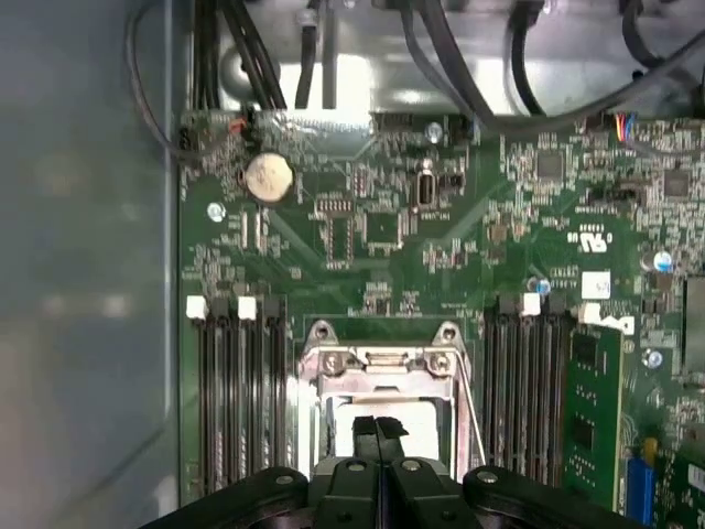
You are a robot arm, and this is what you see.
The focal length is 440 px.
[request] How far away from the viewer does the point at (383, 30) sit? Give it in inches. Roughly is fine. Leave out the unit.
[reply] 8
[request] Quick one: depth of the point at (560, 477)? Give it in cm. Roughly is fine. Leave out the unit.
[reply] 19
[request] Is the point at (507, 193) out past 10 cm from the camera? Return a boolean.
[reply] true
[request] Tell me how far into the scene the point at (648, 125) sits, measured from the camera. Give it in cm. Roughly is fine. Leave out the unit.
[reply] 19
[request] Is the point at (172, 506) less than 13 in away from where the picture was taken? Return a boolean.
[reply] true
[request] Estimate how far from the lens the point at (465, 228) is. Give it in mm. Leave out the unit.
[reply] 192
